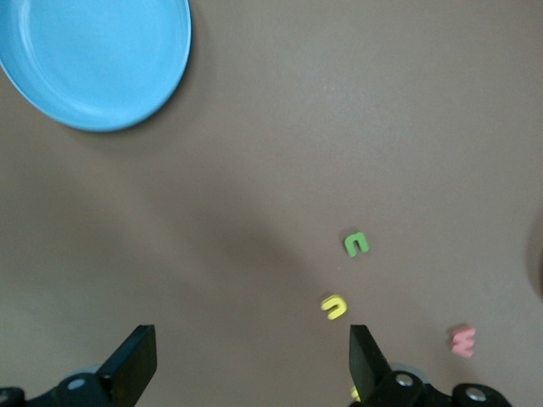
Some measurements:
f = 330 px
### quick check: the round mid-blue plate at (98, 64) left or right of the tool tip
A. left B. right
A

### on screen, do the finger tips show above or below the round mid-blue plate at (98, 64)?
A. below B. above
A

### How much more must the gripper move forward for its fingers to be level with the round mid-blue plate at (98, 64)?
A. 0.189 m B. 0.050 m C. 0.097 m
A

